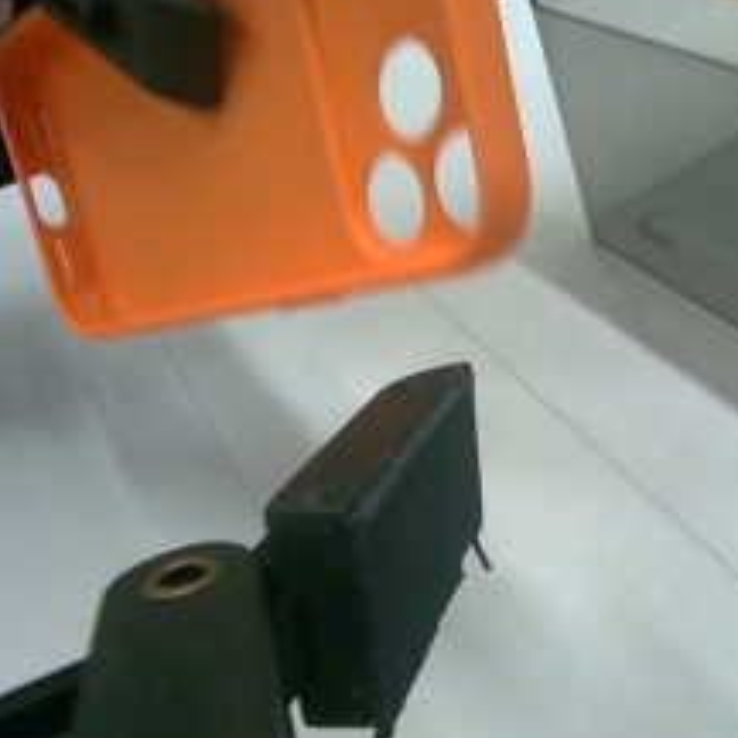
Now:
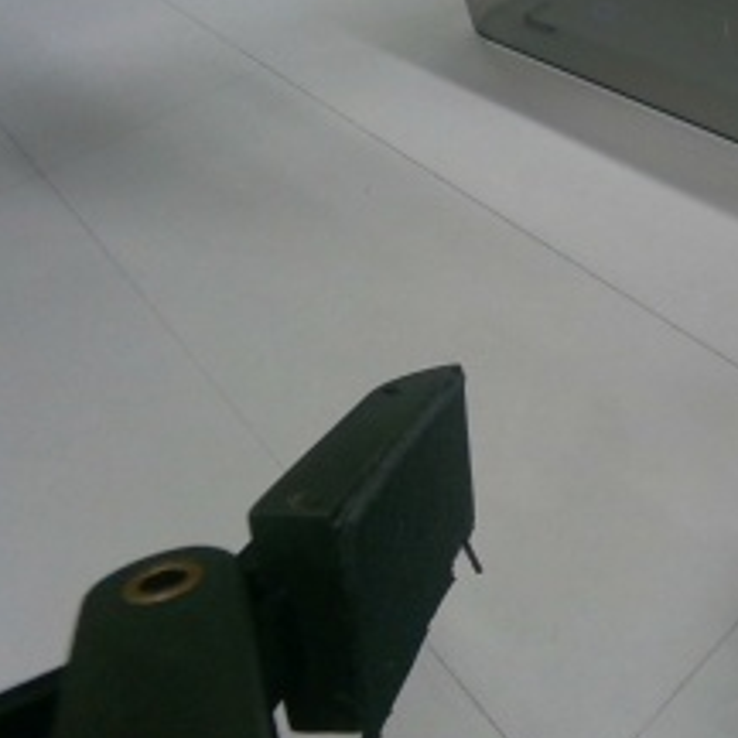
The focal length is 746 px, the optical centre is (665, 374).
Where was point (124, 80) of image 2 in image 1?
hidden
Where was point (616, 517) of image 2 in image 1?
out of view
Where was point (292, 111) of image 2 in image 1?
[413, 315]
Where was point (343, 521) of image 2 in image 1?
on the gripper
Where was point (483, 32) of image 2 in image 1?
[598, 237]
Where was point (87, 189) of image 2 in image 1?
[220, 392]
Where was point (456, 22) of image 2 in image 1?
[573, 223]
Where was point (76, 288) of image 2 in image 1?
[205, 510]
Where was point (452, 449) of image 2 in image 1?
on the gripper
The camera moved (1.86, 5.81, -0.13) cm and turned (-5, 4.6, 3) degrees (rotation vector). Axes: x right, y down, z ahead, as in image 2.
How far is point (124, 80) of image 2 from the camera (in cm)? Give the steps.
In image 1: hidden, so can't triangulate
Depth by eye ≈ 31.2 cm
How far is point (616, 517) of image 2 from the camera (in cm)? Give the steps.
In image 1: out of view, so can't triangulate
Depth by eye ≈ 16.0 cm
